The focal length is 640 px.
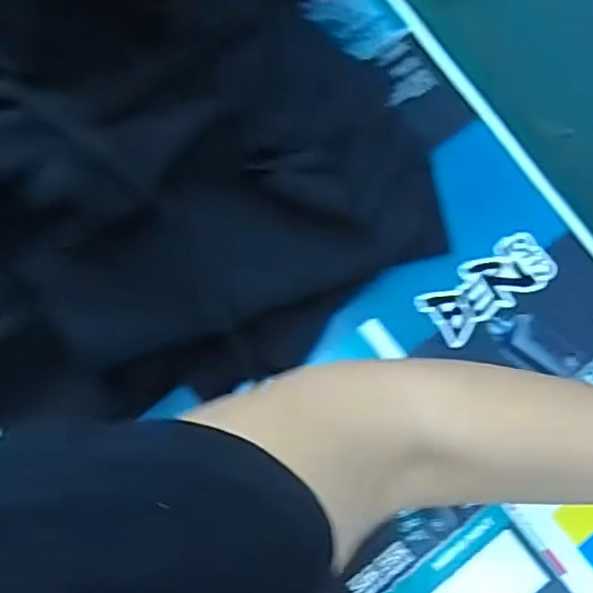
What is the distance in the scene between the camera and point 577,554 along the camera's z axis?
0.348m

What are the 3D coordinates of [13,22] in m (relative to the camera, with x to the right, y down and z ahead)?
(-0.113, -0.108, 0.339)

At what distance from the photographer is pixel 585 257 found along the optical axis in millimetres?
404

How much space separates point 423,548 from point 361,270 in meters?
0.171

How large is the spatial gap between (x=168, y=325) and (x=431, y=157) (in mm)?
194

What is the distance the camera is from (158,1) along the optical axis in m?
0.334

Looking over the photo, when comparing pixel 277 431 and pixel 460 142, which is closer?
pixel 277 431

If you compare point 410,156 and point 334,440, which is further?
point 410,156

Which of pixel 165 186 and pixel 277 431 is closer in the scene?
pixel 277 431

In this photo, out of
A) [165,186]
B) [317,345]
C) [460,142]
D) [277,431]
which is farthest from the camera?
[460,142]

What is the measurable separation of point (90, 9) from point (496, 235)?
238 millimetres

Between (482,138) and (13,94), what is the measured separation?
0.253 metres

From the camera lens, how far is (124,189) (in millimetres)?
345

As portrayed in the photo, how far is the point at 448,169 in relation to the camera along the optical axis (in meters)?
0.425

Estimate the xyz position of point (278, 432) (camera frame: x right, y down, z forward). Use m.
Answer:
(-0.006, 0.052, 0.244)

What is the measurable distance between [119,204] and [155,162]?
26mm

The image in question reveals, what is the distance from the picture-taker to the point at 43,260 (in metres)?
0.356

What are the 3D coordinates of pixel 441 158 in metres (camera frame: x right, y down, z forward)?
(0.095, -0.084, 0.426)

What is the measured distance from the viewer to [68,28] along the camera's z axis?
33.3cm

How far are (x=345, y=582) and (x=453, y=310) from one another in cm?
18.0

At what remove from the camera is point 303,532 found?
0.634 feet

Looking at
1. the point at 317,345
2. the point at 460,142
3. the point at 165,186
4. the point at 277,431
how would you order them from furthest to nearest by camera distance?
1. the point at 460,142
2. the point at 317,345
3. the point at 165,186
4. the point at 277,431

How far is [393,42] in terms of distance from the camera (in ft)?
1.486
